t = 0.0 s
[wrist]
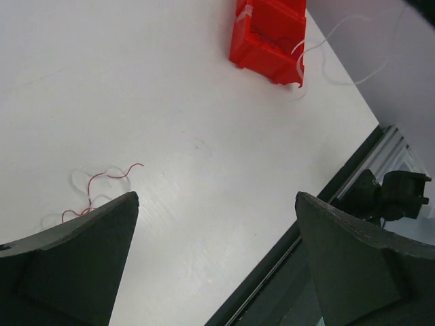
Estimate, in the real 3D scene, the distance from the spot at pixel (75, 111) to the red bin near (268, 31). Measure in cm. The distance is about 42.8 centimeters.
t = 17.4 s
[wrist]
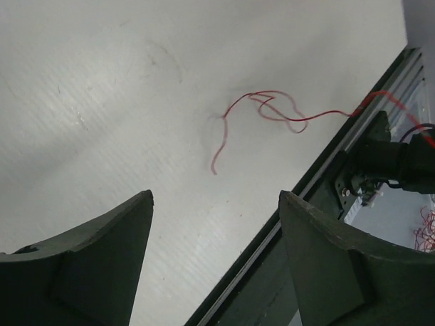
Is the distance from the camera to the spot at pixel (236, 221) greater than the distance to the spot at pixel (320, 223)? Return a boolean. True
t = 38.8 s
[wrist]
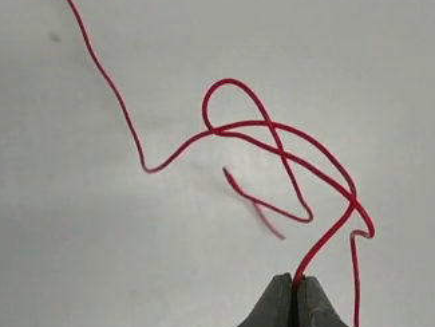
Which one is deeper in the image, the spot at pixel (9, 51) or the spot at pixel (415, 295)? That's the spot at pixel (415, 295).
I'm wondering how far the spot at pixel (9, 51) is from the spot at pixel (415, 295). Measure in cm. Around 27.0 centimeters, point to point.
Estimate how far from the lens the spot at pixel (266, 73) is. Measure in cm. About 29.6 centimeters from the camera.
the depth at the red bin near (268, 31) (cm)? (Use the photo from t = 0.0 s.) I'd say 57.8 centimeters.
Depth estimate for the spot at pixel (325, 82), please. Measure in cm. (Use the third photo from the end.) Approximately 66.4 centimeters.
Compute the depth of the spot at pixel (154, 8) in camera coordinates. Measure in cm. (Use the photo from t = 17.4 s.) Depth: 23.1 centimeters.
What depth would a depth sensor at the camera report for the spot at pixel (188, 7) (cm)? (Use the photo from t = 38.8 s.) Estimated at 28.5 centimeters.
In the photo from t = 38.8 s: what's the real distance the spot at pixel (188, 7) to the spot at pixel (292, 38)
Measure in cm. Just about 5.9 centimeters.
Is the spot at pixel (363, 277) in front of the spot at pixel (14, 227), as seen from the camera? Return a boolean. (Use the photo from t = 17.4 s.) True
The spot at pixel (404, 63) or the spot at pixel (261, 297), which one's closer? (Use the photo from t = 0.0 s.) The spot at pixel (261, 297) sits closer.
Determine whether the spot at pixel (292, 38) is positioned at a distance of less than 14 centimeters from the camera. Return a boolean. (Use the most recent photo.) False
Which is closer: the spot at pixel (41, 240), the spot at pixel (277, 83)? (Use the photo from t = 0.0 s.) It's the spot at pixel (41, 240).
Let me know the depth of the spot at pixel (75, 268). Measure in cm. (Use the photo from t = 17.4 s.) Around 7.0 centimeters.
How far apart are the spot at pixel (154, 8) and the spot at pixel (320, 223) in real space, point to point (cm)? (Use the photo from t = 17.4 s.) Looks like 21.9 centimeters.
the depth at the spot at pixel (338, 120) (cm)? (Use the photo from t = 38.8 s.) The depth is 30.7 centimeters.
